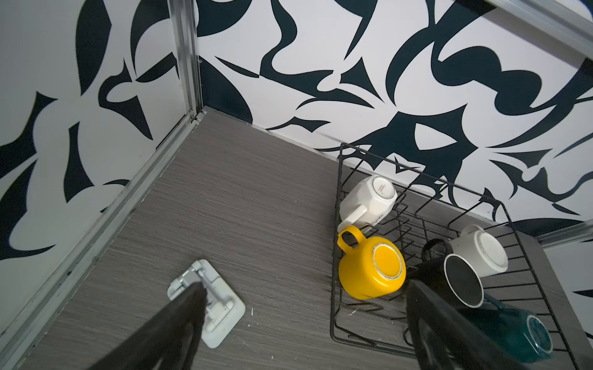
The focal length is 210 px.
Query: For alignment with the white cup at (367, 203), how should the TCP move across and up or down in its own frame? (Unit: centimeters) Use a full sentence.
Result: To center the white cup at (367, 203) on the tool axis, the gripper moves 12.1 cm to the right and 12.3 cm down.
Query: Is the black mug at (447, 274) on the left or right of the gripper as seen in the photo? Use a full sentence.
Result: To center on the black mug at (447, 274), the arm must translate right.
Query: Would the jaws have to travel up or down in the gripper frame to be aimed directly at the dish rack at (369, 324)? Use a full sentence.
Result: In the gripper's frame, the vertical direction toward the dish rack at (369, 324) is down.
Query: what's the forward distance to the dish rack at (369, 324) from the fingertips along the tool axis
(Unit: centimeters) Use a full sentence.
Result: In the pointing direction, the distance still to close between the jaws and the dish rack at (369, 324) is 16.7 cm.
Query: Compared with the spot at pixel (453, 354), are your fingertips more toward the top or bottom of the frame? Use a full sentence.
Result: The fingertips are closer to the top edge than the spot at pixel (453, 354).
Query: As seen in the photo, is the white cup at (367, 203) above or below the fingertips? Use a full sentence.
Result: In the photo, the white cup at (367, 203) is above the fingertips.
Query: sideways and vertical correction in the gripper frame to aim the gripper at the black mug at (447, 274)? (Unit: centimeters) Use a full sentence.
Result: To center the black mug at (447, 274) on the tool axis, the gripper moves 24.5 cm to the right and 20.5 cm down.
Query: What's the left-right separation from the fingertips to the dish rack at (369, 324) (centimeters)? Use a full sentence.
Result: The horizontal offset in the image from the tool tip to the dish rack at (369, 324) is 12.5 cm to the right.
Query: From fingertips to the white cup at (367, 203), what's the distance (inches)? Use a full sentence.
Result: Right now, the white cup at (367, 203) is 12.2 in from the gripper tips.
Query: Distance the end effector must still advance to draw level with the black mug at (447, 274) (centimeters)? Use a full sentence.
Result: In the gripper's forward direction, the gap from the tips to the black mug at (447, 274) measures 17.8 cm.
